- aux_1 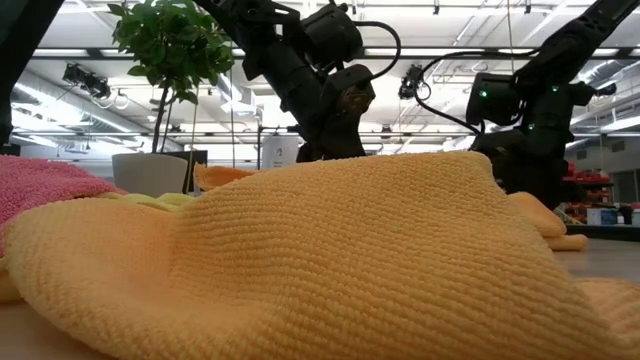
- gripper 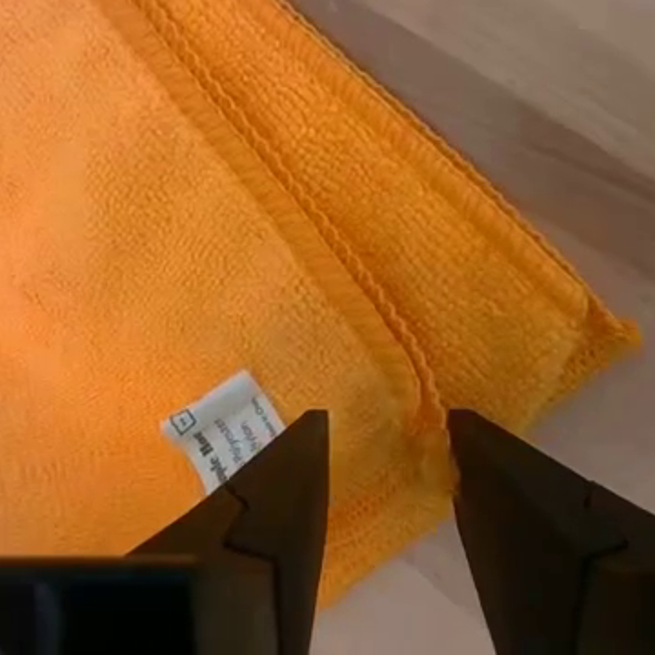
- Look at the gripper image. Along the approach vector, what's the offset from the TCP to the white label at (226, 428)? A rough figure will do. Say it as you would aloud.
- Two centimetres
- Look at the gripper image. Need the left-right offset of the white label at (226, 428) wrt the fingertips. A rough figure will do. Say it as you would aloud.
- Four centimetres to the left
